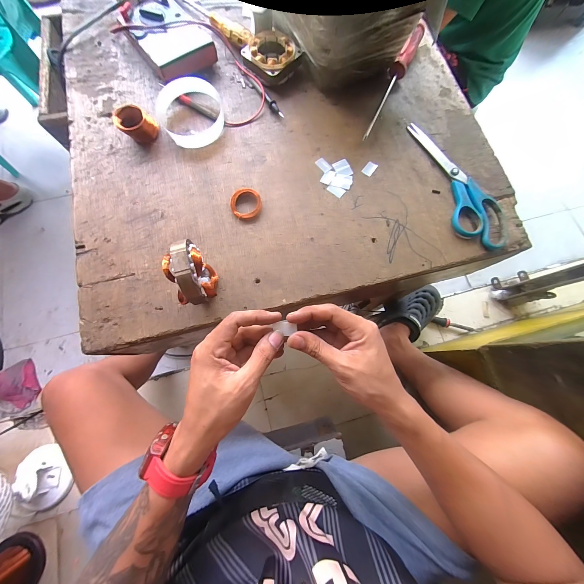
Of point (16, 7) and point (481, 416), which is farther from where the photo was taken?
point (16, 7)

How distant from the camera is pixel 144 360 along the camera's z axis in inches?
23.46

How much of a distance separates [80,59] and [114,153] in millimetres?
205

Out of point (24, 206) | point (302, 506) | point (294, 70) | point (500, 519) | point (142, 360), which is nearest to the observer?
point (500, 519)

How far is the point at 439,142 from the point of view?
0.406 meters

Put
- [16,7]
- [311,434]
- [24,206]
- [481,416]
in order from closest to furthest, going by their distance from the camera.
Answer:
[481,416] → [311,434] → [16,7] → [24,206]

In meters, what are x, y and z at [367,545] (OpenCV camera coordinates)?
(0.082, 0.277, 0.272)

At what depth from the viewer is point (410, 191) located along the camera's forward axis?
1.244ft

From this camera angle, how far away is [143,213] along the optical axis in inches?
13.97

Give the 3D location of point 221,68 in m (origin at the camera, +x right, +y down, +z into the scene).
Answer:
(-0.121, -0.383, 0.426)

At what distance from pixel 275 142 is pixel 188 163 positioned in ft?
0.453

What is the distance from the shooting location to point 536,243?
1.216 metres

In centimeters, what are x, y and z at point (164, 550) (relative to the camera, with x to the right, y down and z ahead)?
(-12.5, 25.5, 24.5)

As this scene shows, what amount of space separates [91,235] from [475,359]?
687mm

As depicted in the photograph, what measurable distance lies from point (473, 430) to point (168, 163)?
1.998ft

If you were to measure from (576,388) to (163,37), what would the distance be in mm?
776

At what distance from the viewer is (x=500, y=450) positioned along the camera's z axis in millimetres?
328

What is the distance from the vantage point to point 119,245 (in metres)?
0.343

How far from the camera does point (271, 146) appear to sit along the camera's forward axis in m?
0.391

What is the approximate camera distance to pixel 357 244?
1.163 feet

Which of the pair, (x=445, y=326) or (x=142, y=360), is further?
(x=445, y=326)

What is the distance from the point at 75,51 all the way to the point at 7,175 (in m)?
1.093

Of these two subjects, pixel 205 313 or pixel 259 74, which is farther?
pixel 259 74
